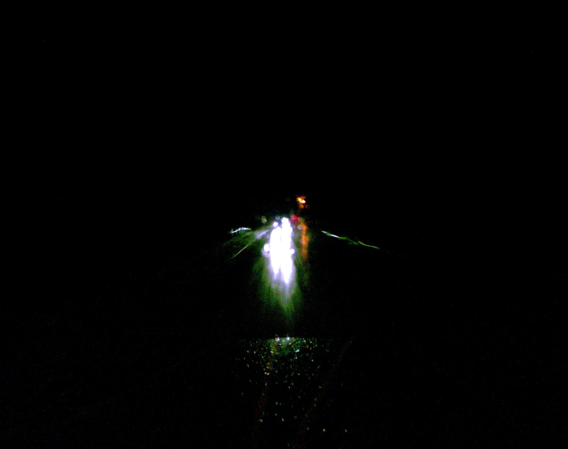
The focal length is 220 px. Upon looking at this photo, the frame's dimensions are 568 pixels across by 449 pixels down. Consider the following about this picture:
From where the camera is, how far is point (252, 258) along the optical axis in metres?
10.0

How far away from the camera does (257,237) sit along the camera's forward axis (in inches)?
778

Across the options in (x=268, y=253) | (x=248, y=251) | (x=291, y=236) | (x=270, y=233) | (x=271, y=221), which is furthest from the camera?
(x=271, y=221)

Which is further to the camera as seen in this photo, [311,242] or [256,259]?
[311,242]

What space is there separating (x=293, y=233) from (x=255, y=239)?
8.16m

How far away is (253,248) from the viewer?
13.3m

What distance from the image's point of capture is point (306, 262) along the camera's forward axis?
350 inches

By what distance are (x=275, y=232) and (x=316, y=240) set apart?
9870mm

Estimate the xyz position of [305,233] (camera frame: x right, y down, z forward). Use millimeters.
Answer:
(2375, 997, 24406)

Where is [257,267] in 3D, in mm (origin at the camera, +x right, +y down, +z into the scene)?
(-956, 1547, 8072)

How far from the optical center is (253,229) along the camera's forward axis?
34.1 m

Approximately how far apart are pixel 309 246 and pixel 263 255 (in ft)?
12.1

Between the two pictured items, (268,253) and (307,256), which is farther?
(268,253)

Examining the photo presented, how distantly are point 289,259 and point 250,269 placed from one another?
224 centimetres

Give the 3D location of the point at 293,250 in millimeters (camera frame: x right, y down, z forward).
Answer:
(512, 1388, 12191)

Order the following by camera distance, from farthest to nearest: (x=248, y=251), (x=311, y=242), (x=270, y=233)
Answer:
(x=270, y=233)
(x=311, y=242)
(x=248, y=251)

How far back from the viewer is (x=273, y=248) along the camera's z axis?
43.8 ft

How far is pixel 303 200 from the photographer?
224 feet

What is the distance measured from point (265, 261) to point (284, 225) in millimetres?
28339

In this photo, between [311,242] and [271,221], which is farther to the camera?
[271,221]

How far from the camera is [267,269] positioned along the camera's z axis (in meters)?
7.69

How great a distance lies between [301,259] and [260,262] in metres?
1.73

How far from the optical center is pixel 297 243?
599 inches
